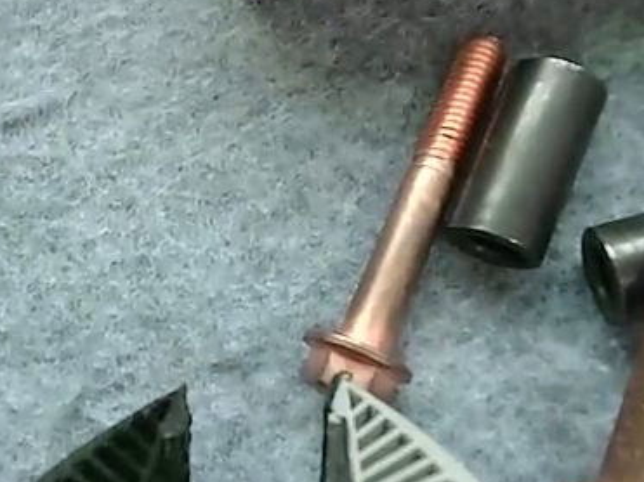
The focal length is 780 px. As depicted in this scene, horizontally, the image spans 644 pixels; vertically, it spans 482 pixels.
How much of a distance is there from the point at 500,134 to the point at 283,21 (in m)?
0.06

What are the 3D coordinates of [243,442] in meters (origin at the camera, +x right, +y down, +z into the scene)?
(-0.015, 0.039, 0.149)

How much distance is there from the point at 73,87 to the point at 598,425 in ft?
0.42

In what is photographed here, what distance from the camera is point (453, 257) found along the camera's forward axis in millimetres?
154

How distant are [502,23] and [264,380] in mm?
85

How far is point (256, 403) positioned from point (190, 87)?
0.227 ft

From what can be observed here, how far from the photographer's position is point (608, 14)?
163mm

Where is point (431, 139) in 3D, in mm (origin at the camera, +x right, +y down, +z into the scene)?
(20, -19, 151)

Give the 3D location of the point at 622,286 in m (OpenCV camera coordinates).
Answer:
(0.049, 0.008, 0.135)

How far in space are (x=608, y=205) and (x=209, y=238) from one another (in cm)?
7.6

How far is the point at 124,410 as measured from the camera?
15.3 centimetres

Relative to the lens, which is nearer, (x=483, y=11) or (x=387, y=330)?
(x=387, y=330)

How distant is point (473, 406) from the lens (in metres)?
0.15

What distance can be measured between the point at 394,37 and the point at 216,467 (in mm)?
94

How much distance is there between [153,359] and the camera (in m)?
0.15

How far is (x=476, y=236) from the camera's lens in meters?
0.14

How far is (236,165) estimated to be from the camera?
0.16 meters

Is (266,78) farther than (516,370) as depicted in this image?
Yes

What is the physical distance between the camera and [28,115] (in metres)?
0.17

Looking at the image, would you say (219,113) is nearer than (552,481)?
No

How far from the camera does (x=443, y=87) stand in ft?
0.52
